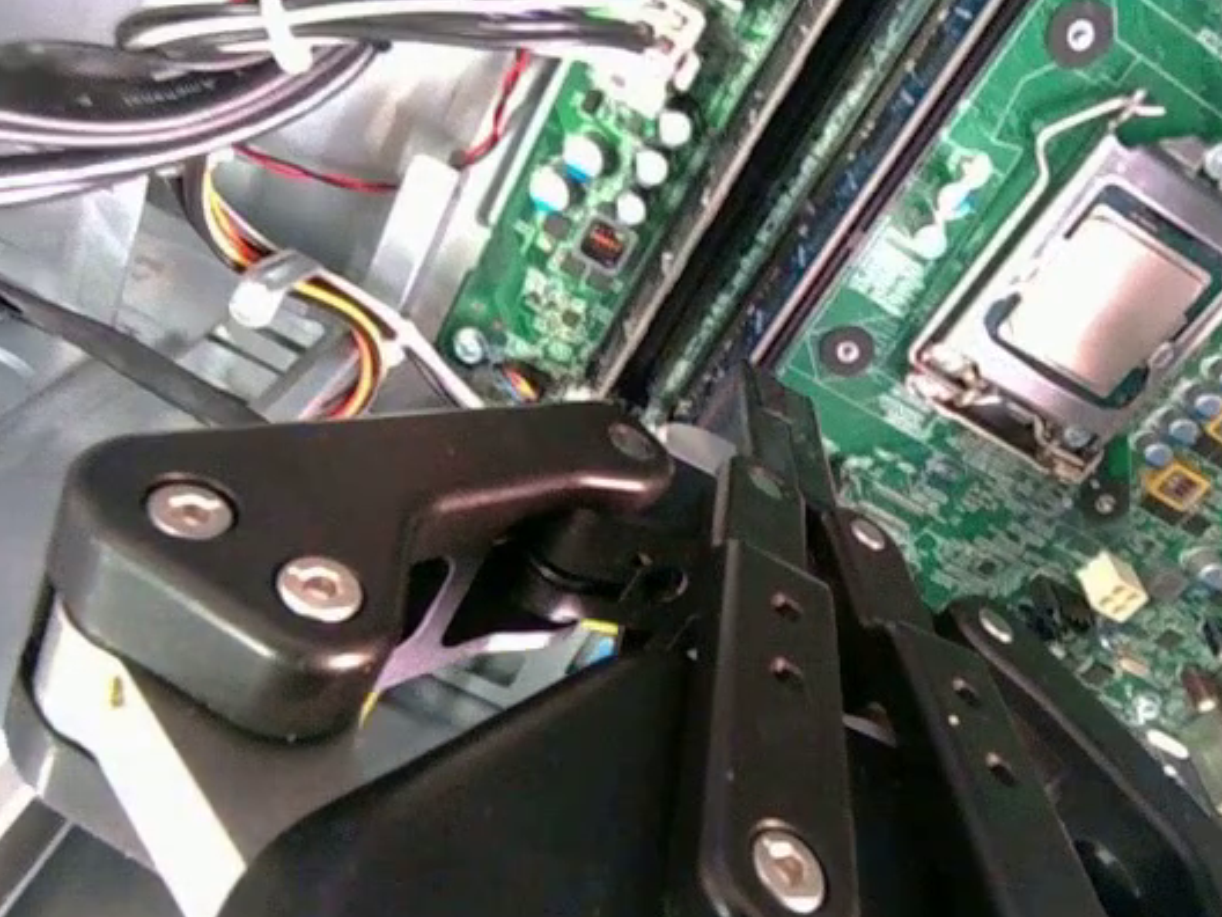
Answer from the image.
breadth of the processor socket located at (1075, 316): 7 cm
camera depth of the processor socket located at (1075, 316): 19 cm
